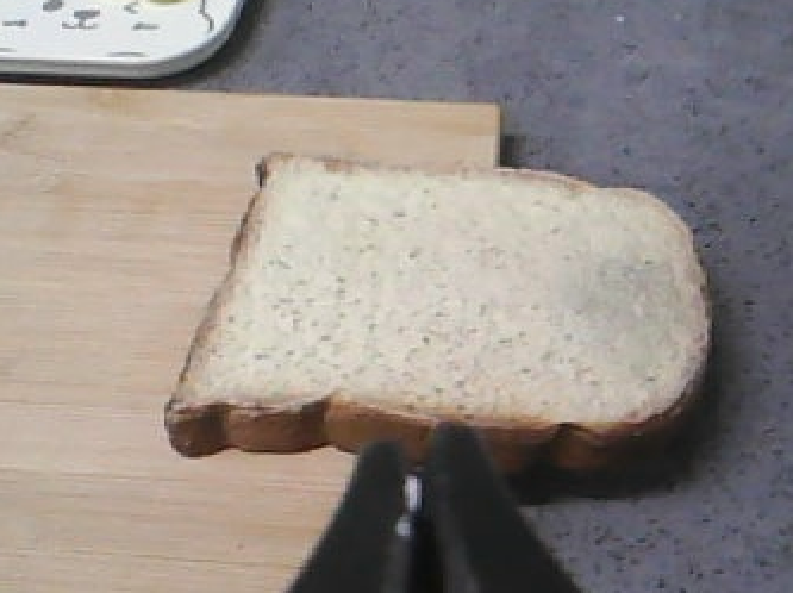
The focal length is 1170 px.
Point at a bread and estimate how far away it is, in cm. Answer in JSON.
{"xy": [515, 303], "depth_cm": 32.0}
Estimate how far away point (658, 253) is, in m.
0.336
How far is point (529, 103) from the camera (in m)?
0.450
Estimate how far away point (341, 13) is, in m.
0.507
